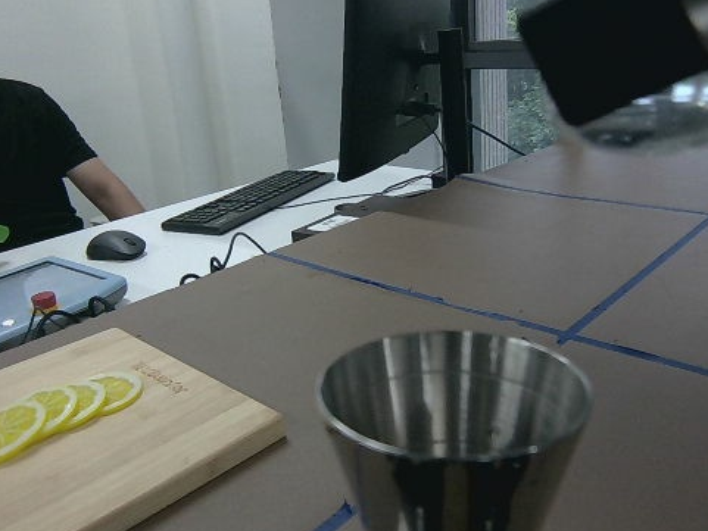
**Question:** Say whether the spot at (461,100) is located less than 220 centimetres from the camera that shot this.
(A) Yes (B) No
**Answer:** (A) Yes

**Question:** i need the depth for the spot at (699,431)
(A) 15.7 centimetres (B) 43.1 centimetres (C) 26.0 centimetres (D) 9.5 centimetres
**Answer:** (B) 43.1 centimetres

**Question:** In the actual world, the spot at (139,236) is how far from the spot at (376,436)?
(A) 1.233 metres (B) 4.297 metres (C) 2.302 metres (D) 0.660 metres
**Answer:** (A) 1.233 metres

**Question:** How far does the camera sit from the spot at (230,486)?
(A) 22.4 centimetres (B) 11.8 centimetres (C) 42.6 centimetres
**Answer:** (C) 42.6 centimetres

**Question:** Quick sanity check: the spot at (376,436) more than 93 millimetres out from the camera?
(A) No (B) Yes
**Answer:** (B) Yes

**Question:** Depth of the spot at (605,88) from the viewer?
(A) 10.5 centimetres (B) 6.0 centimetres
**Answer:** (A) 10.5 centimetres

